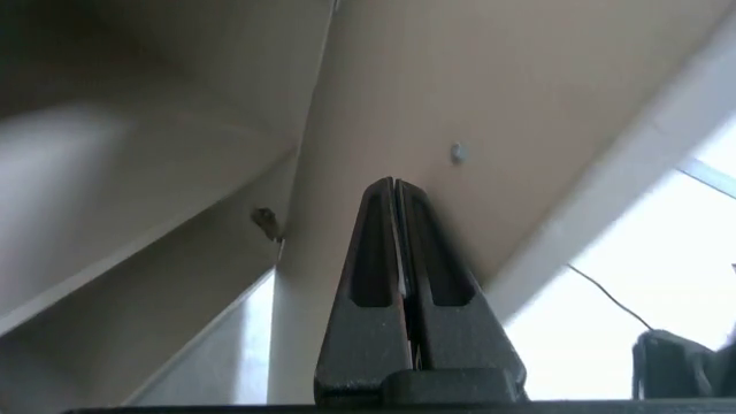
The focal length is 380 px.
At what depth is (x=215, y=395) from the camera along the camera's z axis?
67.0 cm
